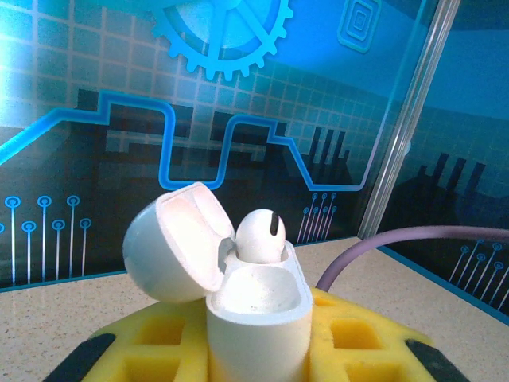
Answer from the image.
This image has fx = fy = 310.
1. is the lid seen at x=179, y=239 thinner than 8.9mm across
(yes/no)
no
